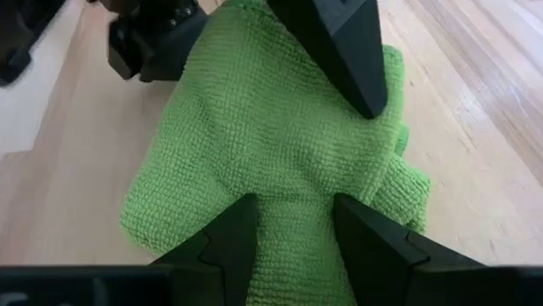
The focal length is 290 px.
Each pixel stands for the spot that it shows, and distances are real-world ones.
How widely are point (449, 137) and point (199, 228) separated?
0.131 m

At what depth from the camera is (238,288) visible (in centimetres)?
7.3

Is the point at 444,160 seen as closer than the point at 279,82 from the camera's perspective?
No

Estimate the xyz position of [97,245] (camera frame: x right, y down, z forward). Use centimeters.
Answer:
(-7.5, 4.0, 12.4)

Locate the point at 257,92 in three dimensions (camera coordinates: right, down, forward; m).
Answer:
(-0.005, -0.023, 0.110)

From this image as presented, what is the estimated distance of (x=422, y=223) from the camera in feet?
0.371

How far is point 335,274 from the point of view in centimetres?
9.6

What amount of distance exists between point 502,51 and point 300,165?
0.567ft

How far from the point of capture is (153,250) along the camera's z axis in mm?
107

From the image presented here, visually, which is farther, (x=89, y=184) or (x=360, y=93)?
(x=89, y=184)

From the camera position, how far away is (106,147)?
0.153 metres

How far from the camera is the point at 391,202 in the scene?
0.348ft

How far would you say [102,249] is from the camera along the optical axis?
0.404 ft

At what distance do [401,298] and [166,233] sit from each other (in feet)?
0.257

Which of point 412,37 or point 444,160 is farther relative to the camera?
point 412,37

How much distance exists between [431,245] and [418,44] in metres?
0.167

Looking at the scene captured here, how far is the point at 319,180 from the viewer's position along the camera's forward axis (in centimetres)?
10.8

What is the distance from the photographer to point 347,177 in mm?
107

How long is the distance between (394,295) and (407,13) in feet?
0.695

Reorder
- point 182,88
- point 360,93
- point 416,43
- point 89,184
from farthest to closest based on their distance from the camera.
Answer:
1. point 416,43
2. point 89,184
3. point 182,88
4. point 360,93

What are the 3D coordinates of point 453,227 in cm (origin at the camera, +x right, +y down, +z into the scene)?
(7.9, 3.2, 12.3)

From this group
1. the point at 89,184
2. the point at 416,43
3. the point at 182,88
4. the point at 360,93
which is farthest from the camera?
the point at 416,43
